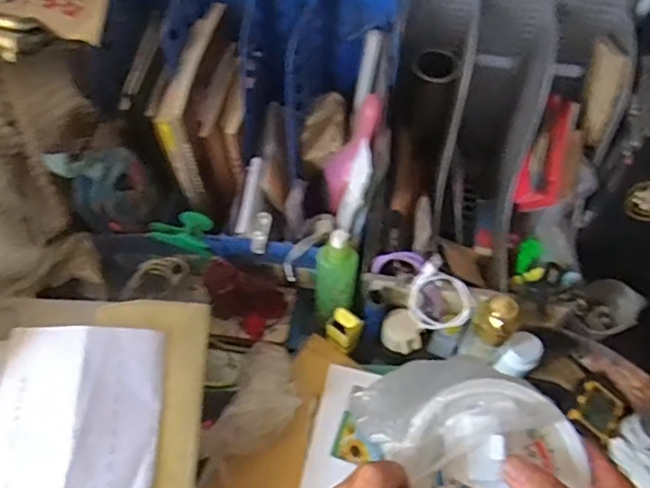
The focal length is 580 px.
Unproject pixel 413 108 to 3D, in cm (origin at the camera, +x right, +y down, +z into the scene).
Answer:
(11.6, -17.8, 76.1)

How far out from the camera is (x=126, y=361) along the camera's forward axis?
559 millimetres

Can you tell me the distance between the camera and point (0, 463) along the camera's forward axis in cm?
51.7

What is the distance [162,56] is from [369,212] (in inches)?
11.84

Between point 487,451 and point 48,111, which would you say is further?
point 48,111

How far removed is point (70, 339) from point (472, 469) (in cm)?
38.3

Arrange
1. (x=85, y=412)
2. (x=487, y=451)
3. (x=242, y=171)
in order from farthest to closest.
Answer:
1. (x=242, y=171)
2. (x=85, y=412)
3. (x=487, y=451)

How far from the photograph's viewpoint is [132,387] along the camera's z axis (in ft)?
1.81

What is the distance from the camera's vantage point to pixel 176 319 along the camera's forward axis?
0.59 meters

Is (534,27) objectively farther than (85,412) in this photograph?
Yes

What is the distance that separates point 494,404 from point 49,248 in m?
0.53

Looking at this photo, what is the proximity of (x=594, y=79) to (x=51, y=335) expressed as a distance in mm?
643

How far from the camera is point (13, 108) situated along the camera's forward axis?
61.2 cm

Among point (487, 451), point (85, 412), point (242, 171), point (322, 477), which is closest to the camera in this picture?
point (487, 451)

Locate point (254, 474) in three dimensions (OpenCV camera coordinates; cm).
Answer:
(-7.8, 25.4, 64.2)

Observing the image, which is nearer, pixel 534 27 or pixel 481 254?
pixel 534 27

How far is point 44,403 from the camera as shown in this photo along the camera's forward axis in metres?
0.54

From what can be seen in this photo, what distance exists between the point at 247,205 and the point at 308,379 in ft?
0.72

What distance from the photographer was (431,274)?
646mm

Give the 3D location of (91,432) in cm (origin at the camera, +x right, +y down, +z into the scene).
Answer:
(-21.2, 17.1, 52.7)

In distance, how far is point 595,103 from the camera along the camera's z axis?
66.1 cm

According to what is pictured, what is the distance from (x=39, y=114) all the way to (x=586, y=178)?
0.60 metres

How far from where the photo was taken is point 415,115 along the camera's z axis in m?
0.77
